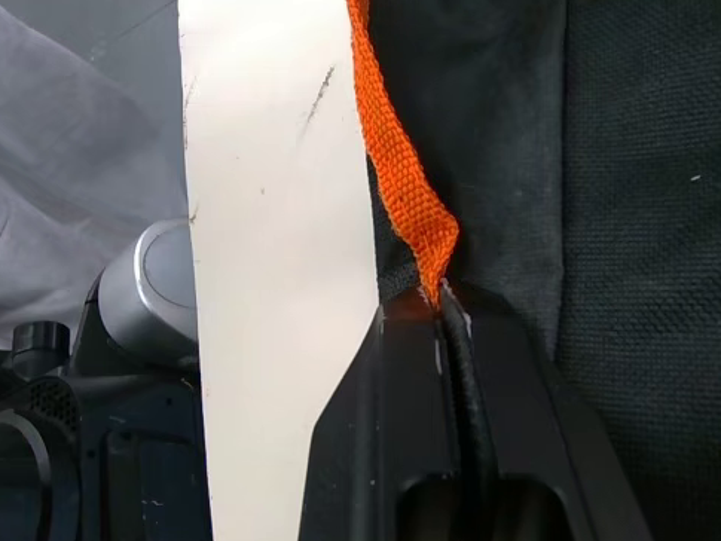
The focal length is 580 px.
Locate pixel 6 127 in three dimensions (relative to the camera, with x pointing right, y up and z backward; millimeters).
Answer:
(-385, 156, -651)

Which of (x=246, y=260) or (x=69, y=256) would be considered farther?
(x=69, y=256)

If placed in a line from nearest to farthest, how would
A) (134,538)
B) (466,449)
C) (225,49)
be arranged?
(466,449), (225,49), (134,538)

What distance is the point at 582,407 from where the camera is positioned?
69mm

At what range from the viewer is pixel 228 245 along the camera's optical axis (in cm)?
14.3

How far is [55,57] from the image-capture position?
689 millimetres

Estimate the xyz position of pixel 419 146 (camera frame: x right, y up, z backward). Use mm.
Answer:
(11, 23, -110)

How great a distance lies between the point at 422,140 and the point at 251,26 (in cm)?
8.8

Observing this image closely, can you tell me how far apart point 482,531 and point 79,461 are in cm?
18.2

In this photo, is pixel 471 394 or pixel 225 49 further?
pixel 225 49

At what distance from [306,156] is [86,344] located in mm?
202

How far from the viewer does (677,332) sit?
84mm

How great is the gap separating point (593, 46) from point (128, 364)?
25.3cm

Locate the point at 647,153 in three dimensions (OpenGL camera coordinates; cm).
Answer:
(4.6, 1.9, -9.2)

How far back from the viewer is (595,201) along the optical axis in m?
0.10

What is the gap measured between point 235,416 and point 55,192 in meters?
0.72

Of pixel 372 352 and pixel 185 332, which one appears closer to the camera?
pixel 372 352

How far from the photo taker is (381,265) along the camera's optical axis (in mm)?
109

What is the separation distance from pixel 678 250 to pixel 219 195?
10.6 cm

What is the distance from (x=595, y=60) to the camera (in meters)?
0.10

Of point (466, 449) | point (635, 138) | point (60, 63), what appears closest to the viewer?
point (466, 449)

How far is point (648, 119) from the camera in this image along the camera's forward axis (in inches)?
3.69

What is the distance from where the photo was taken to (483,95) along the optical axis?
0.353 feet
